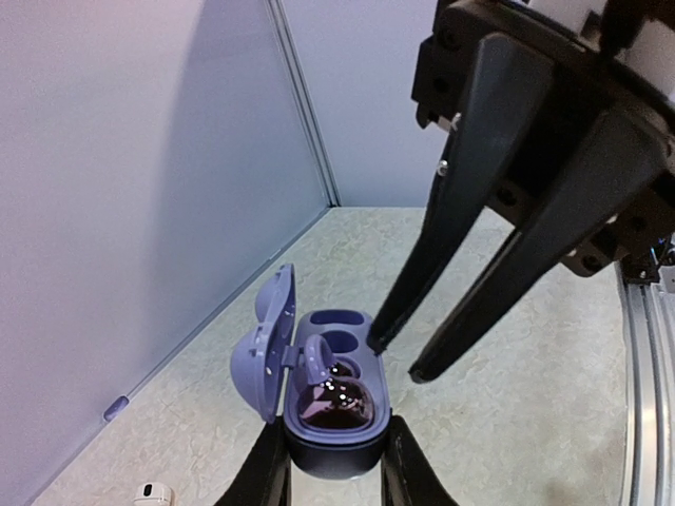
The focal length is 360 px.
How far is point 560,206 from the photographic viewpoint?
6.5 cm

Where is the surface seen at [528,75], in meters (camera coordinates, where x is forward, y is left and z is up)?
(0.069, -0.045, 0.040)

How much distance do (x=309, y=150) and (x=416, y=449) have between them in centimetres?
96.6

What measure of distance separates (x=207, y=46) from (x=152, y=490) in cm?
80.5

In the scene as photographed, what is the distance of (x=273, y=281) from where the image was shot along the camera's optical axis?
111 millimetres

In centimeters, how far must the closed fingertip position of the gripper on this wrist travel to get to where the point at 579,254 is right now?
9.9

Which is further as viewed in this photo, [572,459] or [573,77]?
[572,459]

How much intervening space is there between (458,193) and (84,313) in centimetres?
62.6

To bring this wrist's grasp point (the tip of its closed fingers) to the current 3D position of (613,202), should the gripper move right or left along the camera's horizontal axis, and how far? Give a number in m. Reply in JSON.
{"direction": "right", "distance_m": 0.059}

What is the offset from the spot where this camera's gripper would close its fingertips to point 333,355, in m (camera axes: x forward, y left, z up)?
(0.008, 0.001, 0.021)

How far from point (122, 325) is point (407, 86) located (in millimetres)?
786

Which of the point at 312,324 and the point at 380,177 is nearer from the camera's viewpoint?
the point at 312,324

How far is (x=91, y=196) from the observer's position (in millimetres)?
499

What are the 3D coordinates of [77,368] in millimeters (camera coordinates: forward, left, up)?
(478, 436, -205)

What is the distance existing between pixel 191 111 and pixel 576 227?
731 mm

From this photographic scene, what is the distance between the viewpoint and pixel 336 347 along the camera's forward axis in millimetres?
113

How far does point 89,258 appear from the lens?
0.501 meters

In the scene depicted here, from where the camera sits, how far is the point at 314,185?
1004mm

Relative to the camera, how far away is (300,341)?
0.108 metres

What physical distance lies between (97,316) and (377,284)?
1.651 feet

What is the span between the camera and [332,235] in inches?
33.73

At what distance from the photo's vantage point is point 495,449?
0.320 m

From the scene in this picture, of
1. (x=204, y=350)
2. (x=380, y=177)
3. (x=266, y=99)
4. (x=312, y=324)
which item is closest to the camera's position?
(x=312, y=324)

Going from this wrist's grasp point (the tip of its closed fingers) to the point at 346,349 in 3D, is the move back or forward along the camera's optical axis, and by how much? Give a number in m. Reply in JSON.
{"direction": "forward", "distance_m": 0.019}

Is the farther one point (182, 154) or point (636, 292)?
point (182, 154)

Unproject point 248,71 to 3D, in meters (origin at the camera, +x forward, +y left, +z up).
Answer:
(0.766, 0.205, 0.419)

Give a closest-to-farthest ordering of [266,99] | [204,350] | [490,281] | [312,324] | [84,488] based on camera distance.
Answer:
[490,281] < [312,324] < [84,488] < [204,350] < [266,99]
